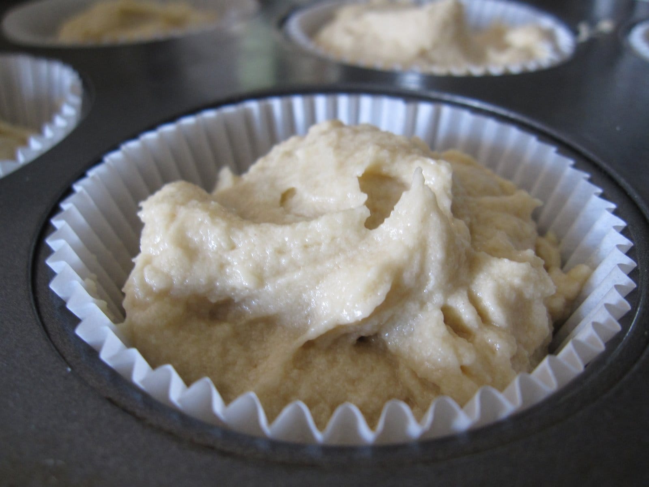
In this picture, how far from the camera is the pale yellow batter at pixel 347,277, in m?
0.083m

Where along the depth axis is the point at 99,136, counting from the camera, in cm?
11.3cm

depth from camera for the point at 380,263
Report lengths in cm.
8.1cm

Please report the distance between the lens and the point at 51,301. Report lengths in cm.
8.6cm

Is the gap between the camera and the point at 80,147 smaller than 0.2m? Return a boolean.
true

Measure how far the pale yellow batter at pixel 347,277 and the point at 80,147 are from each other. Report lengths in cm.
4.9cm

